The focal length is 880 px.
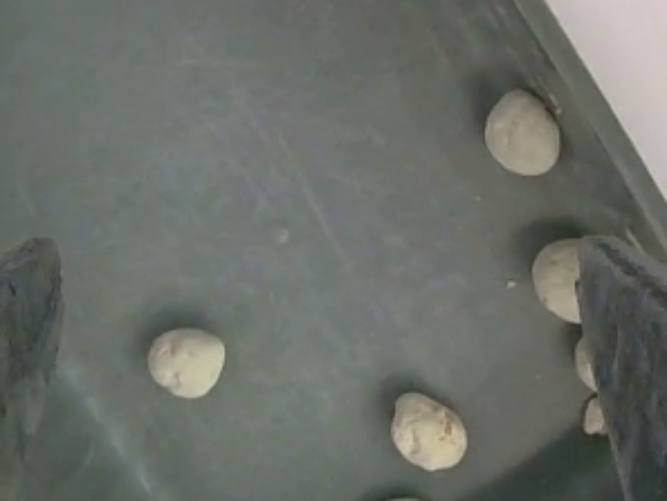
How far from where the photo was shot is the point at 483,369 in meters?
0.37

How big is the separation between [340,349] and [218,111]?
111 millimetres

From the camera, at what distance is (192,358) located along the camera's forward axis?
1.183 feet

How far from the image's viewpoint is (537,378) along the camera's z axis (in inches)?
14.47

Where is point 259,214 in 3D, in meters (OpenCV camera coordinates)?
(-0.031, -0.015, 0.363)

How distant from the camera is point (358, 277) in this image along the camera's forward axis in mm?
365

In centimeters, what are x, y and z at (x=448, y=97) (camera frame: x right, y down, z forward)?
(4.6, -6.1, 34.7)

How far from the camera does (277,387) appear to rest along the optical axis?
37.8 cm

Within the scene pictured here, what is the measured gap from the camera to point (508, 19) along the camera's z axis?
0.33 meters

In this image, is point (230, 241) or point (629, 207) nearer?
point (629, 207)

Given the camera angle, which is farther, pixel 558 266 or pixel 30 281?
pixel 558 266

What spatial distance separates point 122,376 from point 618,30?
25.1 cm

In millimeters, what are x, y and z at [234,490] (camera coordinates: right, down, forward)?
(-43, 102, 389)

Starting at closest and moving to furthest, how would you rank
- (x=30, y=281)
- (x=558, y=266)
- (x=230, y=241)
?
1. (x=30, y=281)
2. (x=558, y=266)
3. (x=230, y=241)

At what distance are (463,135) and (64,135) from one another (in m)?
0.17

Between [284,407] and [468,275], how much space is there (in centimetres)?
9.6

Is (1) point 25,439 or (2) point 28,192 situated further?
(2) point 28,192

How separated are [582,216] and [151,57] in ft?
0.61

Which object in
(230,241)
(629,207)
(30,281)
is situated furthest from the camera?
(230,241)

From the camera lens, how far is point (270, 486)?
15.26 inches

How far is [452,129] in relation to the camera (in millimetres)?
349

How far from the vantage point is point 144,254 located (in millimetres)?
371

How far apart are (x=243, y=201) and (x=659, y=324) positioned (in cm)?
26.1
